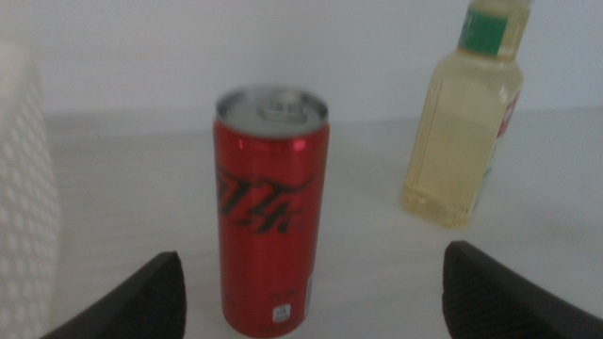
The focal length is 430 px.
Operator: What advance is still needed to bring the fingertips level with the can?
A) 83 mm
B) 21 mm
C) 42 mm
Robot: A
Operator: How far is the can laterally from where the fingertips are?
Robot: 19 mm left.
